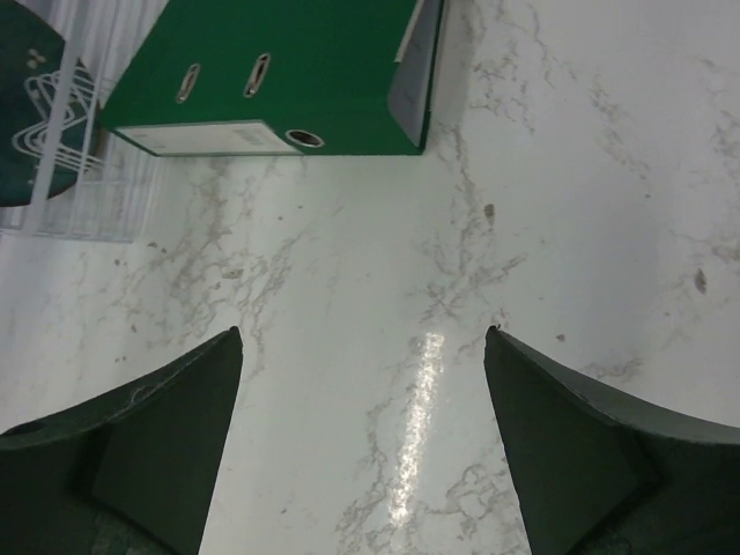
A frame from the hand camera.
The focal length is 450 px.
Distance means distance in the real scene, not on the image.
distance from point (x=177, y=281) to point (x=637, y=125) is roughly 414 mm
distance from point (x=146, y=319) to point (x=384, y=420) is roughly 290 mm
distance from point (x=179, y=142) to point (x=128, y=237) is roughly 150 mm
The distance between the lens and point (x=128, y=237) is 506 mm.
